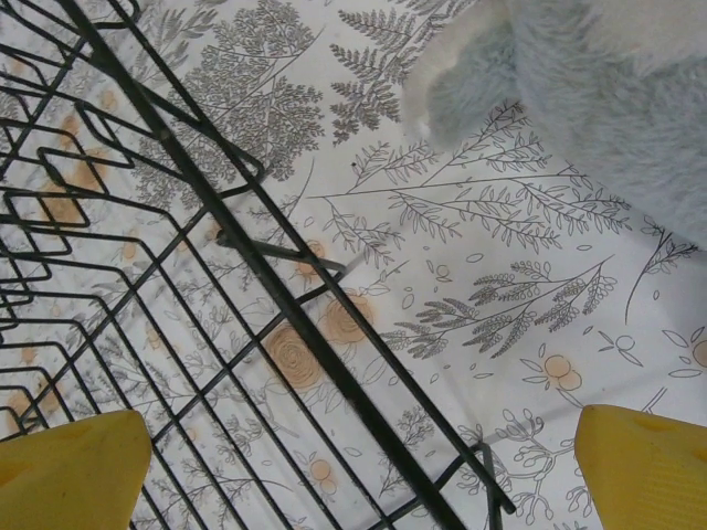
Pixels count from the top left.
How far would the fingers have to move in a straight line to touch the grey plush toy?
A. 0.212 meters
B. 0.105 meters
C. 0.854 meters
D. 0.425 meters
B
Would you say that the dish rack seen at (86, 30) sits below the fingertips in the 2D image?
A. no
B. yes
A
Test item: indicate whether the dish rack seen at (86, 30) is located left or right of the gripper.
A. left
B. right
A
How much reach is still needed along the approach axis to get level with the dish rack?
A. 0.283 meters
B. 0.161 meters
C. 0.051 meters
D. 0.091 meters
D
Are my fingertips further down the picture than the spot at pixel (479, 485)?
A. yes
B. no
B
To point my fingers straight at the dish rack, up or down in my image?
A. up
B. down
A
